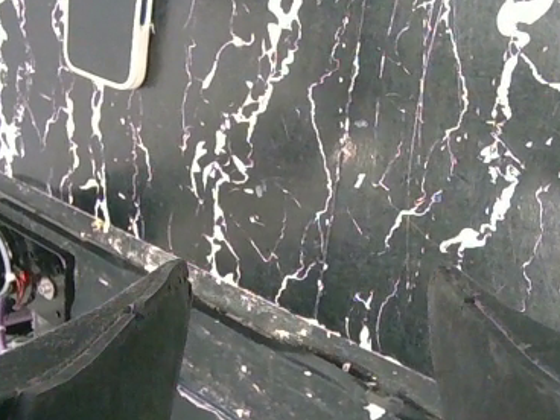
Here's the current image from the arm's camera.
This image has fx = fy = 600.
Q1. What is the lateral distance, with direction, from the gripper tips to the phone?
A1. Left: 132 mm

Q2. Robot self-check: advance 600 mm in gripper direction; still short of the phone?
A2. No

